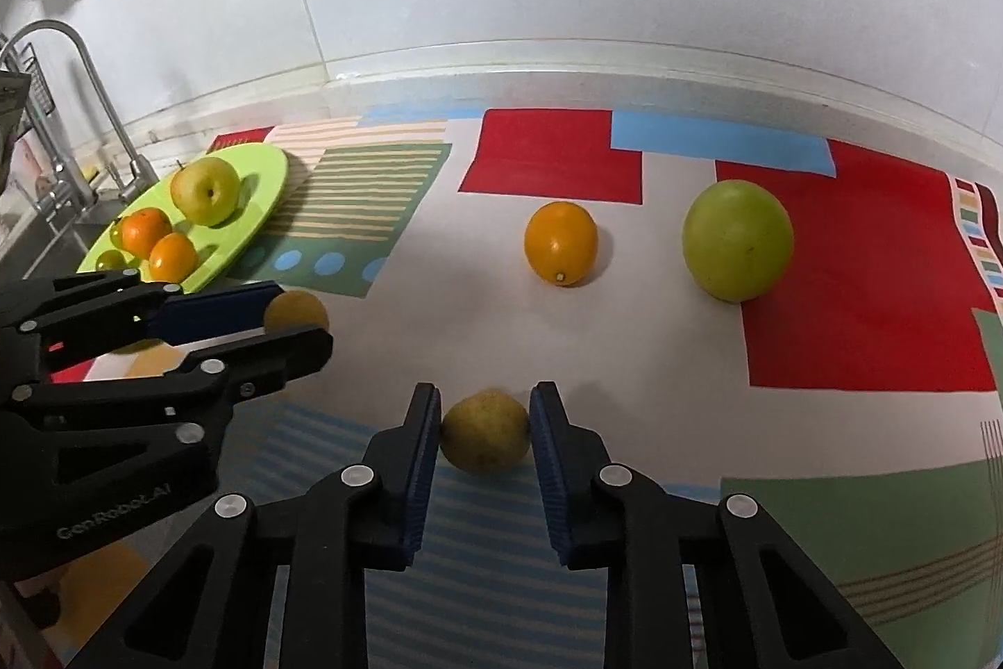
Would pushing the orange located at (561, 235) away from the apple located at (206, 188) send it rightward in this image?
yes

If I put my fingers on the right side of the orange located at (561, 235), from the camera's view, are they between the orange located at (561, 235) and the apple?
no

